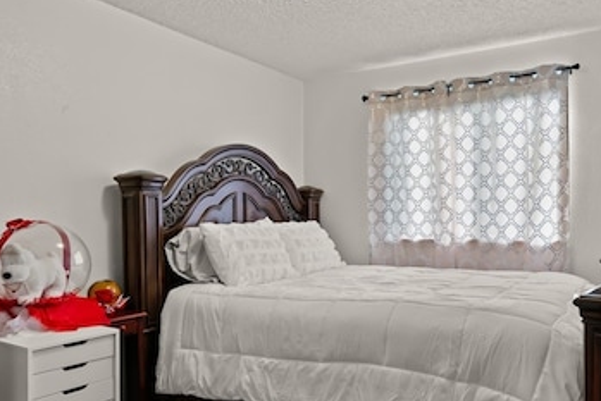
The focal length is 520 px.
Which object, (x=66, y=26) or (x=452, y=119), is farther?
(x=452, y=119)

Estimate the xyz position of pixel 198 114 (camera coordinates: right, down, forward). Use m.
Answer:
(-0.67, -0.58, 3.68)

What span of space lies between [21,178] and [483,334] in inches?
90.4

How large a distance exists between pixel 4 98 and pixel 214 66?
4.90 ft

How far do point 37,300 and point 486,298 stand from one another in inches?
76.0

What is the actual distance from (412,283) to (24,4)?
2.44 m

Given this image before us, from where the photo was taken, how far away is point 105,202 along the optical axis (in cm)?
308

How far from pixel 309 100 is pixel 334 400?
3.08 metres

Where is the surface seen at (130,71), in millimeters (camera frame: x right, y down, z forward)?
(-990, -755, 3258)

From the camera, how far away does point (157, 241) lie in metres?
2.99

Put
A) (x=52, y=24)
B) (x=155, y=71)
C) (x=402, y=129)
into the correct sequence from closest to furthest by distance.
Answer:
(x=52, y=24)
(x=155, y=71)
(x=402, y=129)

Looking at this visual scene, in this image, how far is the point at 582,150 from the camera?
3.27 meters

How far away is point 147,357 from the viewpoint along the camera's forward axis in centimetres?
281

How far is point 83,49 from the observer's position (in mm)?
3027

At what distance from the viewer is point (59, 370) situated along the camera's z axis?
2166 mm

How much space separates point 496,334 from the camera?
175 centimetres

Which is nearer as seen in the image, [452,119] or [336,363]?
[336,363]

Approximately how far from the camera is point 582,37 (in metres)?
3.33

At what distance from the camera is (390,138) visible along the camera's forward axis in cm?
408

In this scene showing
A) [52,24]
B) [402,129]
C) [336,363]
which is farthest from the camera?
[402,129]

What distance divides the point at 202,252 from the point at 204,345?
649 mm

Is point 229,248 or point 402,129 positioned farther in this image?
point 402,129

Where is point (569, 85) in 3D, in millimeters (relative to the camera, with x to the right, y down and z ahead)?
(1816, -775, 3349)
